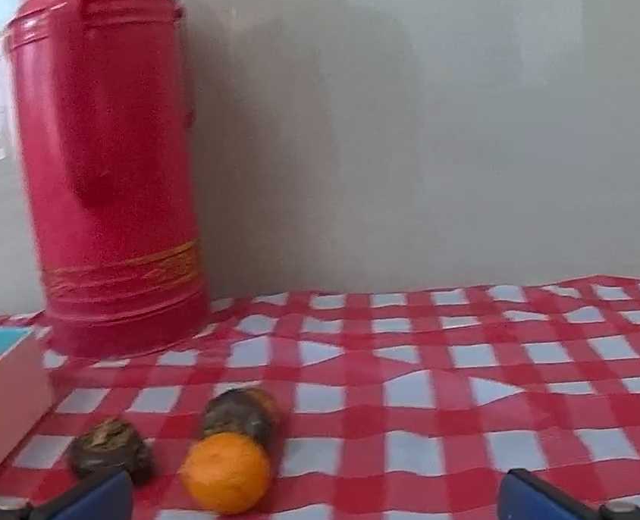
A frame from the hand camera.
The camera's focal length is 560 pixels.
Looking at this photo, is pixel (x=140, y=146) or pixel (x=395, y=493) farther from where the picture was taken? pixel (x=140, y=146)
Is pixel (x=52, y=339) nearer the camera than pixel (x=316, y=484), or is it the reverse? pixel (x=316, y=484)
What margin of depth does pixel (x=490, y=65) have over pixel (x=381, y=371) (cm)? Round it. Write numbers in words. thirteen centimetres
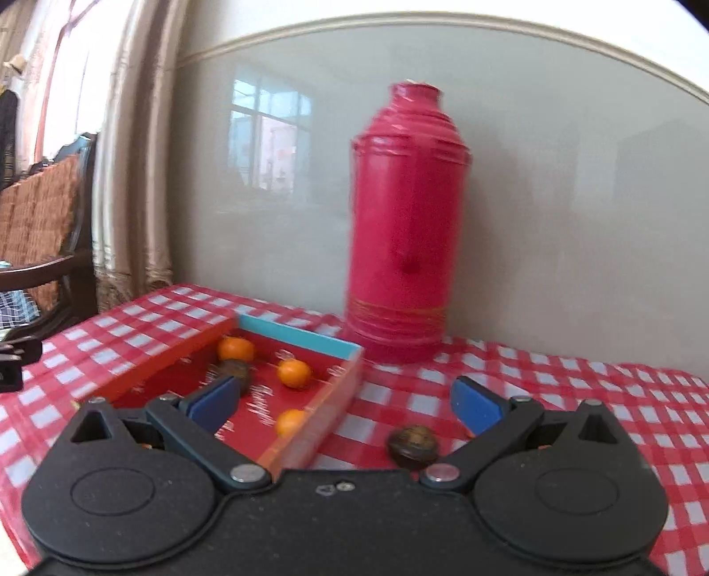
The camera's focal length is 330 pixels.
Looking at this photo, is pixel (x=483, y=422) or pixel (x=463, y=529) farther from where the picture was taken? pixel (x=483, y=422)
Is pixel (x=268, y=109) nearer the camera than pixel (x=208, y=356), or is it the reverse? pixel (x=208, y=356)
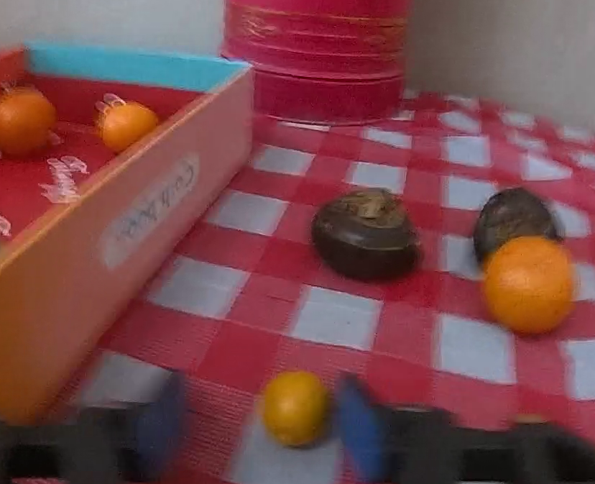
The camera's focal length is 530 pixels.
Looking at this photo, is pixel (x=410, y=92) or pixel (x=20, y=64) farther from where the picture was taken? pixel (x=410, y=92)
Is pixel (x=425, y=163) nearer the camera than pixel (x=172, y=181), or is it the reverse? pixel (x=172, y=181)
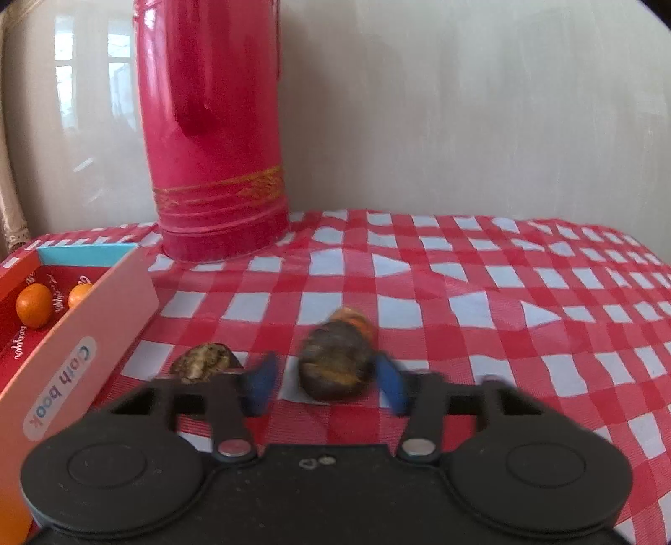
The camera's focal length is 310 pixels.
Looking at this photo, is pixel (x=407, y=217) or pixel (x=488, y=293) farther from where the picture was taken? pixel (x=407, y=217)
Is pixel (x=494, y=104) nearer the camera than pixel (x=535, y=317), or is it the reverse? pixel (x=535, y=317)
